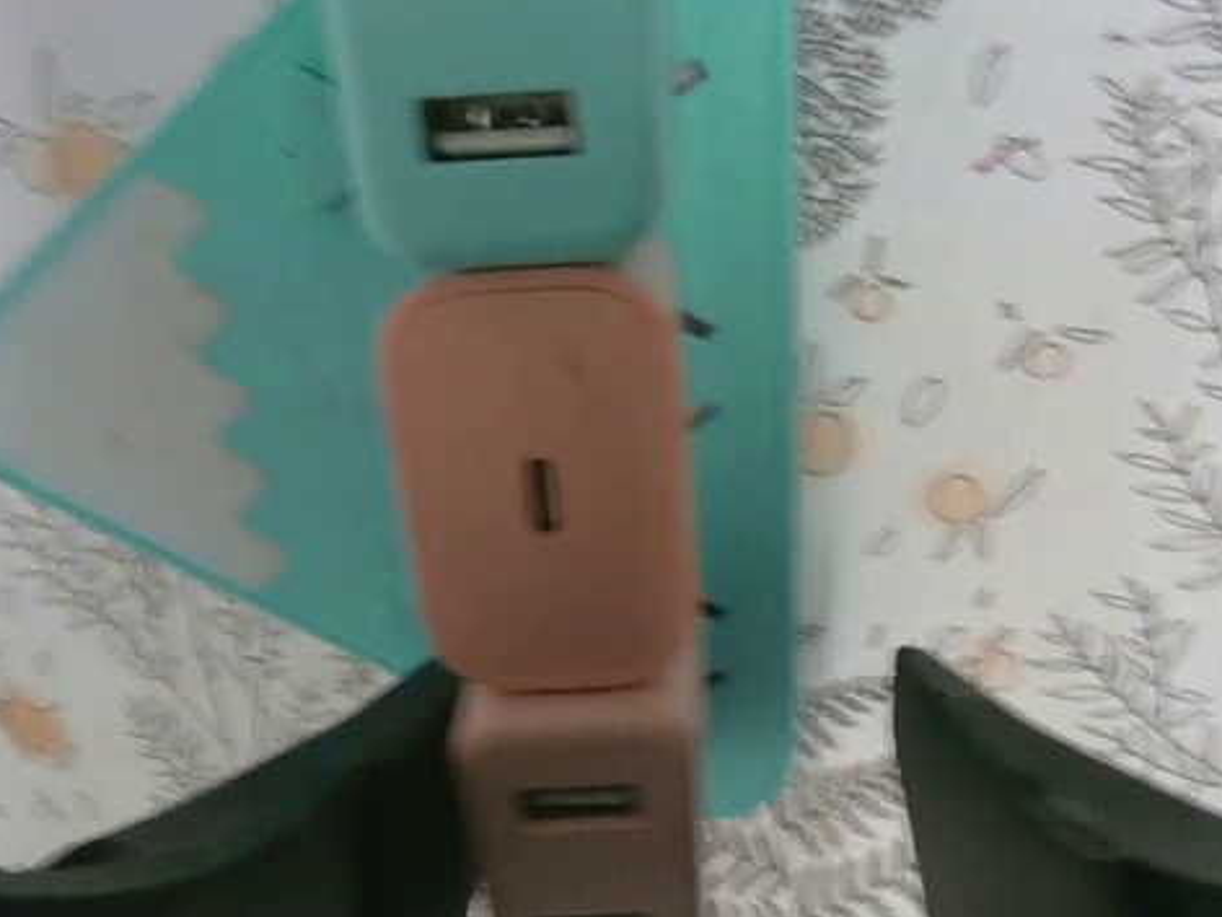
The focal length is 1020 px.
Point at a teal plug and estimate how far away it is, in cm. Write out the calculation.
Position in the image: (500, 40)
Endpoints: (340, 89), (669, 89)
Size in the image = 669 - 340 = 329 px
Real size ≈ 2.5 cm
Distance = focal length · real size / size in the image = 1020 · 2.5 / 329 = 7.8 cm
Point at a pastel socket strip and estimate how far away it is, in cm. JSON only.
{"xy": [166, 376], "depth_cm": 13.4}
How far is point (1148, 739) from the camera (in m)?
0.180
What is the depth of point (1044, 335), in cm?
15.5
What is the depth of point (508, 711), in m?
0.104
